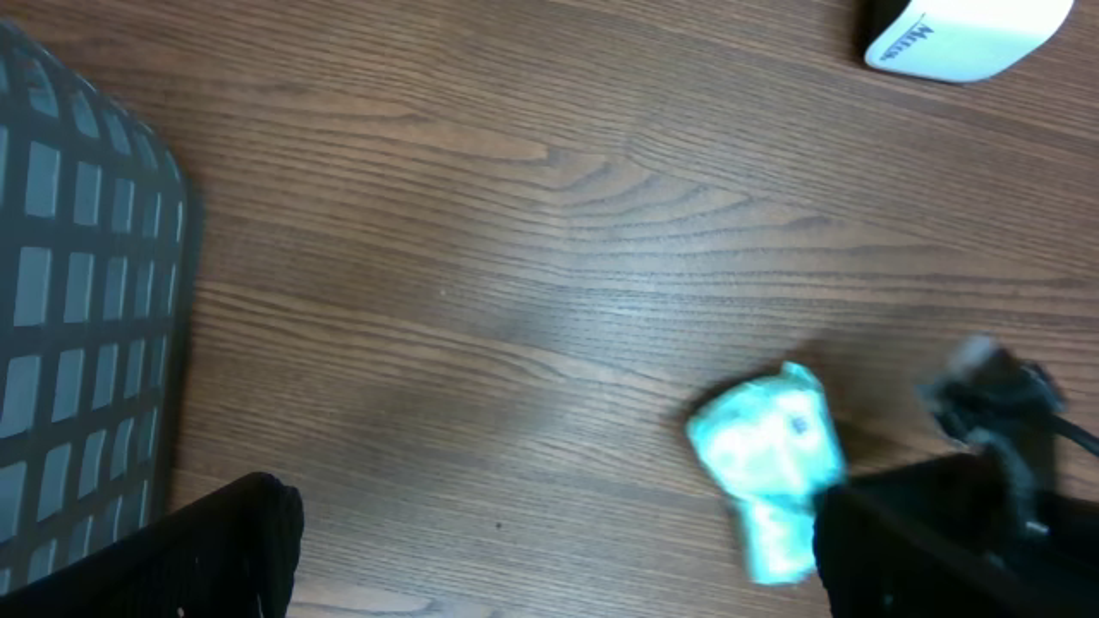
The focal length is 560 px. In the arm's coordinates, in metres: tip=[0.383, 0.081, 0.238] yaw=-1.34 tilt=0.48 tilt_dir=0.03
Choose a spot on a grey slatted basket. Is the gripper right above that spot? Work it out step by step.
Grey slatted basket: at (100, 212)
Spot straight below the gripper: (509, 371)
Offset right in the image ≈ -0.162 m
Offset up in the image ≈ 0.072 m
Image right, in the arm's axes = (cos(yaw), sin(yaw)) = (cos(-1.34), sin(-1.34)) = (0.229, -0.973)
Image up, in the arm's axes = (-sin(yaw), cos(yaw)) = (0.973, 0.229)
Move = offset right · image right + offset up · image up = -0.162 · (0.229, -0.973) + 0.072 · (0.973, 0.229) = (0.033, 0.174) m
New position = tip + move = (0.383, 0.081) + (0.033, 0.174) = (0.416, 0.255) m
Distance to move = √(0.033² + 0.174²) = 0.177 m
Lined up (within 0.02 m)? 0.177 ≥ 0.02, so no
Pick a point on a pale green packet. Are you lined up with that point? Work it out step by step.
Pale green packet: at (761, 435)
Spot straight below the gripper: (509, 371)
Offset right in the image ≈ 0.145 m
Offset up in the image ≈ -0.035 m
Image right, in the arm's axes = (cos(yaw), sin(yaw)) = (cos(-1.34), sin(-1.34)) = (0.229, -0.973)
Image up, in the arm's axes = (-sin(yaw), cos(yaw)) = (0.973, 0.229)
Move = offset right · image right + offset up · image up = 0.145 · (0.229, -0.973) + (-0.035) · (0.973, 0.229) = (-0.001, -0.149) m
New position = tip + move = (0.383, 0.081) + (-0.001, -0.149) = (0.382, -0.068) m
Distance to move = √((-0.001)² + (-0.149)²) = 0.149 m
Lined up (within 0.02 m)? 0.149 ≥ 0.02, so no
